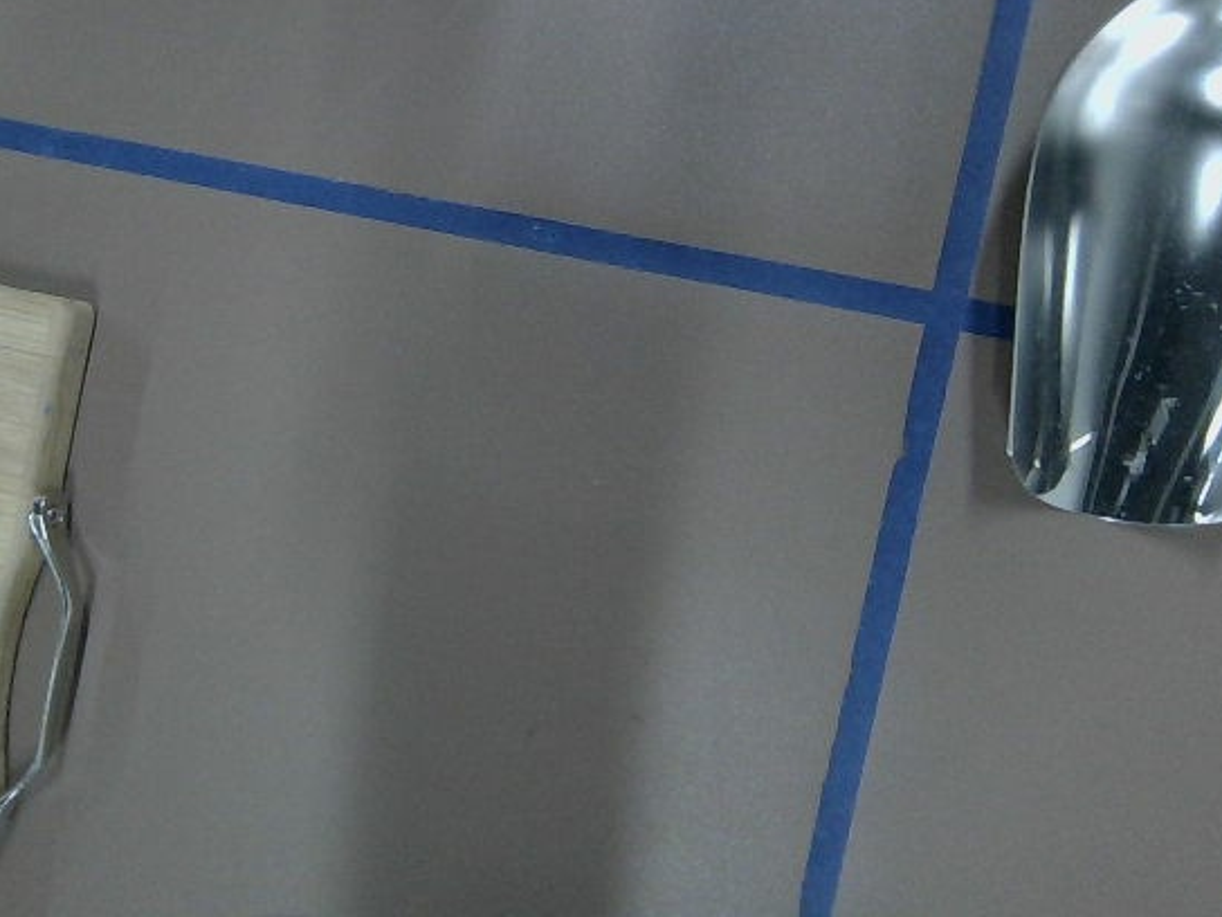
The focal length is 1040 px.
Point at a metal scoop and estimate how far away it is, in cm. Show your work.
Position in the image: (1133, 371)
Edge pixels: (1132, 5), (1132, 520)
Span in pixels = 520 - 5 = 515 px
True span: about 13.7 cm
Depth = focal length * true span / span in pixels = 1040 * 13.7 / 515 = 27.7 cm
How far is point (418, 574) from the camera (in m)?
0.33
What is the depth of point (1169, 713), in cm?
29.6
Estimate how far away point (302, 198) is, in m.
0.33
